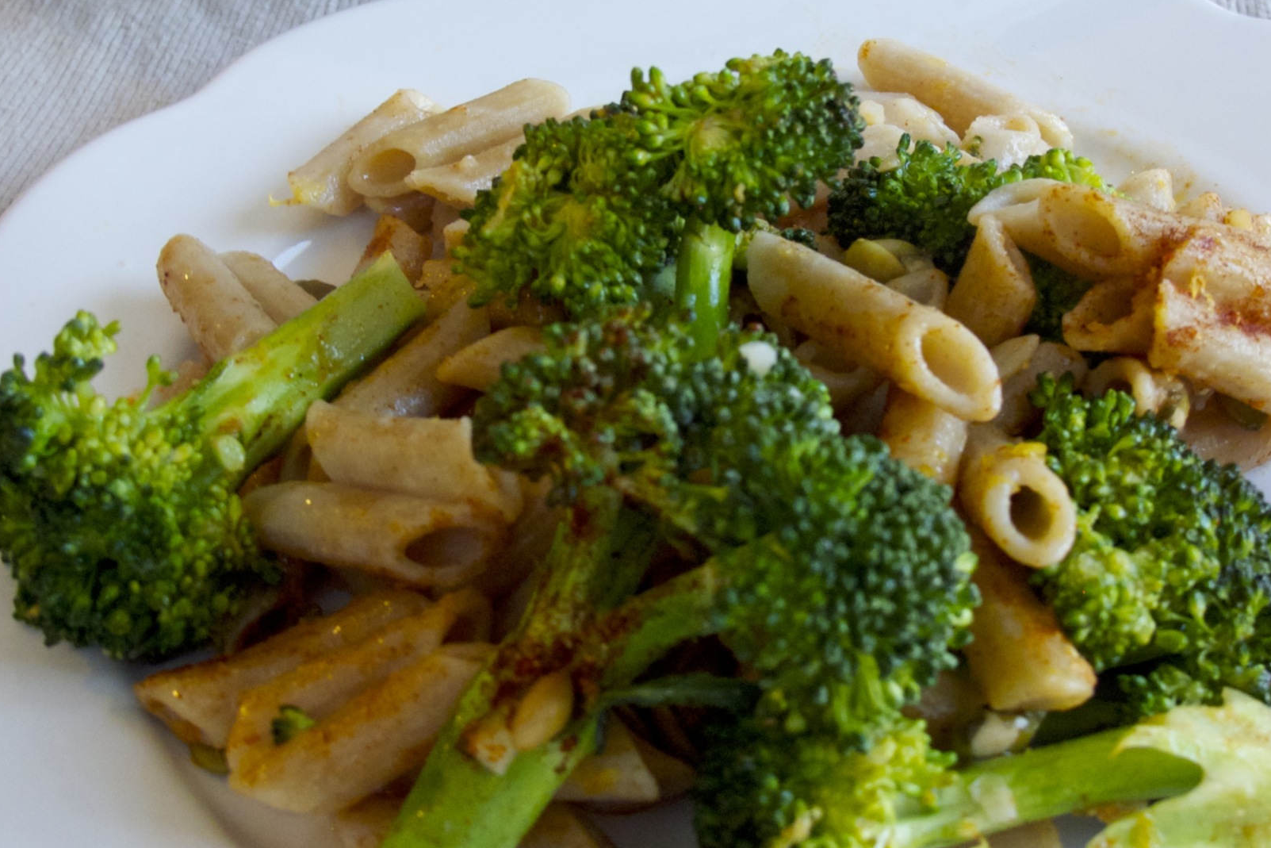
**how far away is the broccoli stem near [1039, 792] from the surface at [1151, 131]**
6.0 inches.

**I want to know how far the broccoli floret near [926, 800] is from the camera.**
11.4 inches.

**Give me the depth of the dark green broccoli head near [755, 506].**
11.3 inches.

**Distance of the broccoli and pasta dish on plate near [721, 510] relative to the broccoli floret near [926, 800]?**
1.8 inches.

